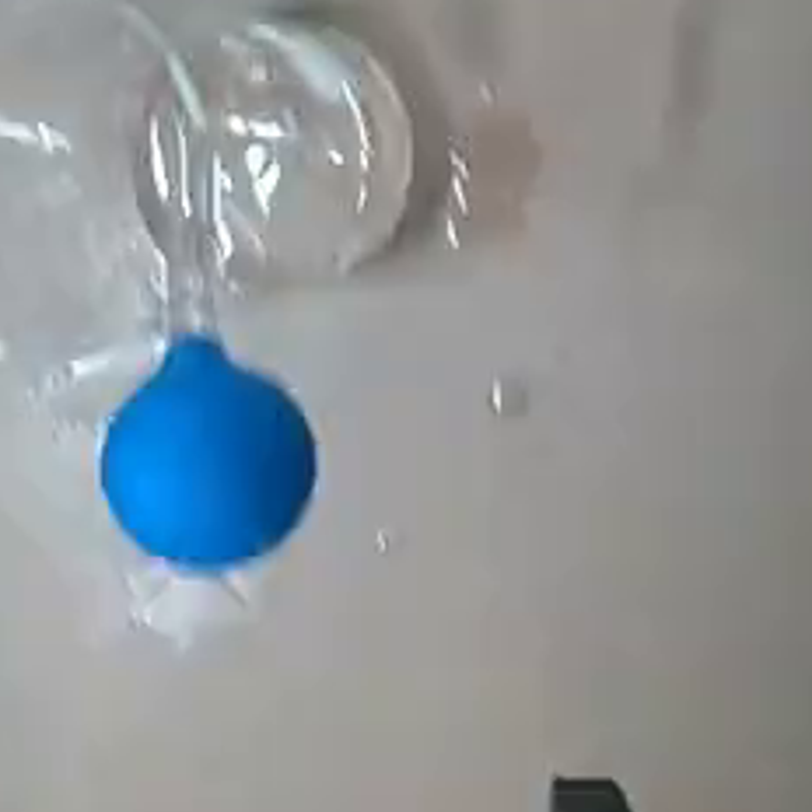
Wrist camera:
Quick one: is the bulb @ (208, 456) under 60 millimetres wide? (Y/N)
Y.

